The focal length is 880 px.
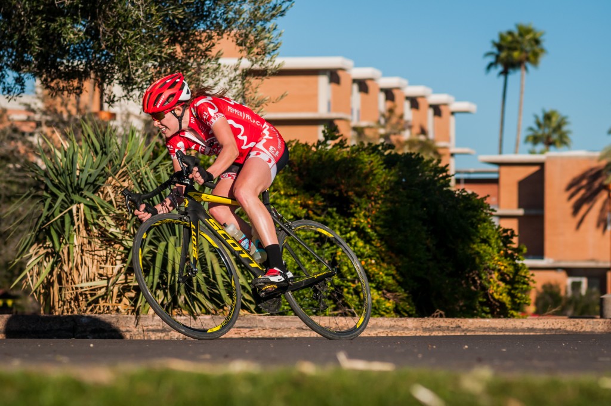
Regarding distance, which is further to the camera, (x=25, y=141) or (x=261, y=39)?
(x=25, y=141)

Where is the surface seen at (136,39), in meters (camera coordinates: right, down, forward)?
(-1.91, -1.86, 10.02)

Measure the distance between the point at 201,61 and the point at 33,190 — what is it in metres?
3.05

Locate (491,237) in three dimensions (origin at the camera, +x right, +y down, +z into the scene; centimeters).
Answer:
(243, 45, 1151)

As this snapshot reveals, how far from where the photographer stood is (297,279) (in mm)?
6797

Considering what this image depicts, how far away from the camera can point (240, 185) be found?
6.12 m

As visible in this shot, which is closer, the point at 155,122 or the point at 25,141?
the point at 155,122

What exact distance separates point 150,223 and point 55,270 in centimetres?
312

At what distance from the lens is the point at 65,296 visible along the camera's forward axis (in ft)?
28.9

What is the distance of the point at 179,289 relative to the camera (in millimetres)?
7777

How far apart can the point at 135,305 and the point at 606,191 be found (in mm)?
49117

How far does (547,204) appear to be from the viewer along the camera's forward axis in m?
55.2

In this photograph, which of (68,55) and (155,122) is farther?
(68,55)

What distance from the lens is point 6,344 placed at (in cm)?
582

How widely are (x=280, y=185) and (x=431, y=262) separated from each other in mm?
2085

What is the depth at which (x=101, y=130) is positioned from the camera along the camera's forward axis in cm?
1015

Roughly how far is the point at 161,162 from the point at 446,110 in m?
71.7

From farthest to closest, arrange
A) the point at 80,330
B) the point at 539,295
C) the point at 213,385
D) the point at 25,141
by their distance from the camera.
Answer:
the point at 539,295 → the point at 25,141 → the point at 80,330 → the point at 213,385

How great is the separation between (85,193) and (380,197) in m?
3.44

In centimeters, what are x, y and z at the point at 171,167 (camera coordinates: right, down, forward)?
(-150, -40, 992)

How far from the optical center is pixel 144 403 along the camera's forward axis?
306cm

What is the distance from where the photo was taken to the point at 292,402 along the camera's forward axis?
3.14m

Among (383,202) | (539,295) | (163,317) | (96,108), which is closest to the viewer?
(163,317)
